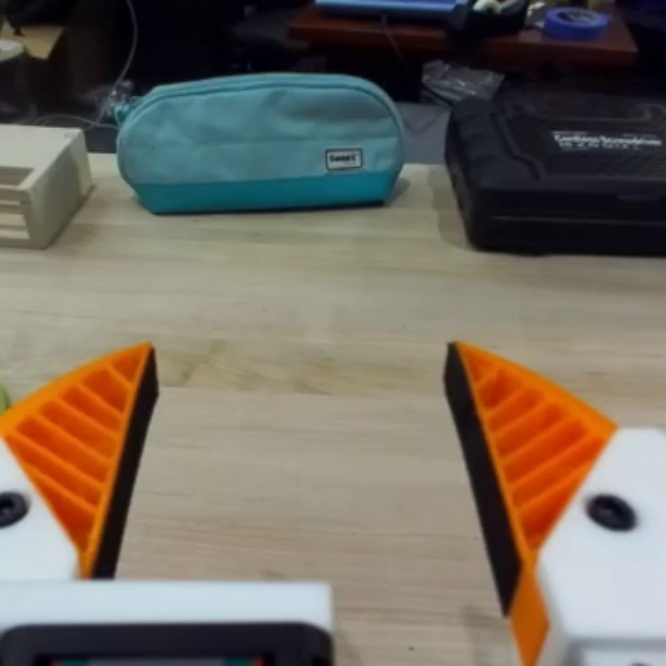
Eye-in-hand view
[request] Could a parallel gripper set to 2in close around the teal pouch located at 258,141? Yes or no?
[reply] No.
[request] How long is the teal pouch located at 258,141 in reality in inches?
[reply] ~9.3in.
